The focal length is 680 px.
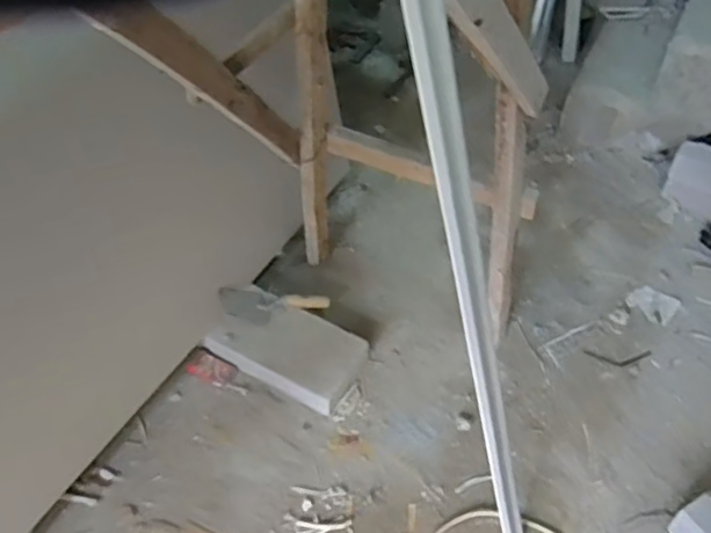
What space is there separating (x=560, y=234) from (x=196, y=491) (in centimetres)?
126.9

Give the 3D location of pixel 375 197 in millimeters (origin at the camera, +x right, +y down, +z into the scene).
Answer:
(64, -224, 2175)

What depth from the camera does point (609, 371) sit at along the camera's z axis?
1738 millimetres

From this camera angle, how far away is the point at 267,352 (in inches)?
67.24

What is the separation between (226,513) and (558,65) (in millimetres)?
2127

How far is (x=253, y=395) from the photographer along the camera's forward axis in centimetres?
167.6

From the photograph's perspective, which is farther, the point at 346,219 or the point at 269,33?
the point at 346,219

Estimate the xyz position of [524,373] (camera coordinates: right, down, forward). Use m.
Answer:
(0.433, 0.273, 1.739)

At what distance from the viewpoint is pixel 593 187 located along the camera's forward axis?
7.251ft

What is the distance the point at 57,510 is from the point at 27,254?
558 millimetres

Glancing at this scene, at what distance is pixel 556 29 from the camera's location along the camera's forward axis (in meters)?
2.671

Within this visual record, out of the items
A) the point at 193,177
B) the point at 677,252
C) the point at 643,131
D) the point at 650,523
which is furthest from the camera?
the point at 643,131

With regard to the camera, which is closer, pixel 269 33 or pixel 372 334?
pixel 269 33

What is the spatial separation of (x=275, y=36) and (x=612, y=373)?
1.166 metres

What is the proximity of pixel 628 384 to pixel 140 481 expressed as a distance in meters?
1.202

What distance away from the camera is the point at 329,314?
1863mm

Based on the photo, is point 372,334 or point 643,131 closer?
point 372,334

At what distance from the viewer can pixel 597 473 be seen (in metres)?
1.577

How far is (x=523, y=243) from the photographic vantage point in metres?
2.026

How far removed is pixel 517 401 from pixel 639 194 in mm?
926

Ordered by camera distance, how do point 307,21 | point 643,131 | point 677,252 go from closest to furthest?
1. point 307,21
2. point 677,252
3. point 643,131

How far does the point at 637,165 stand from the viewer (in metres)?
2.264

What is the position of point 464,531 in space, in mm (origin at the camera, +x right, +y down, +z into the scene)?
(235, 568, 1471)
